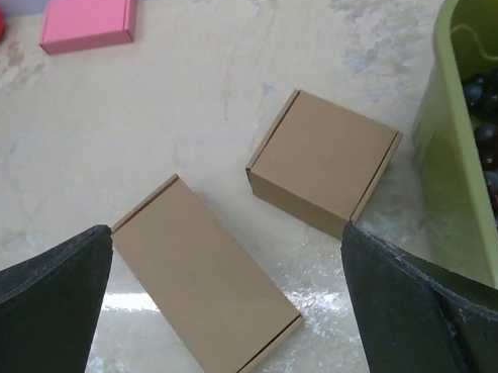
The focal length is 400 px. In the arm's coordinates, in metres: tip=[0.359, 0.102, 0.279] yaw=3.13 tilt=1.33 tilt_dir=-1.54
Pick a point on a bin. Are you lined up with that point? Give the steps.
Bin: pixel (490, 16)
Spot straight below the gripper: (273, 313)
Offset right in the image ~ 0.197 m
Offset up in the image ~ 0.219 m
Image right, in the arm's axes = (cos(yaw), sin(yaw)) = (cos(3.13), sin(3.13)) = (-1.000, 0.012)
Image up, in the arm's axes = (-sin(yaw), cos(yaw)) = (-0.012, -1.000)
Move = offset right * image right + offset up * image up = 0.197 * (-1.000, 0.012) + 0.219 * (-0.012, -1.000) = (-0.200, -0.217) m
Goal = tip + move = (0.359, 0.102) + (-0.200, -0.217) = (0.159, -0.115) m
Distance to move = sqrt((-0.200)**2 + (-0.217)**2) = 0.295 m
Lined up (within 0.02 m)? 0.295 >= 0.02, so no
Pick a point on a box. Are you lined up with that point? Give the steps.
Box: pixel (225, 309)
Spot straight below the gripper: (273, 313)
Offset right in the image ~ -0.041 m
Offset up in the image ~ 0.005 m
Image right, in the arm's axes = (cos(yaw), sin(yaw)) = (cos(3.13), sin(3.13)) = (-1.000, 0.012)
Image up, in the arm's axes = (-sin(yaw), cos(yaw)) = (-0.012, -1.000)
Move = offset right * image right + offset up * image up = -0.041 * (-1.000, 0.012) + 0.005 * (-0.012, -1.000) = (0.041, -0.005) m
Goal = tip + move = (0.359, 0.102) + (0.041, -0.005) = (0.400, 0.097) m
Distance to move = sqrt(0.041**2 + (-0.005)**2) = 0.041 m
Lined up (within 0.02 m)? 0.041 >= 0.02, so no
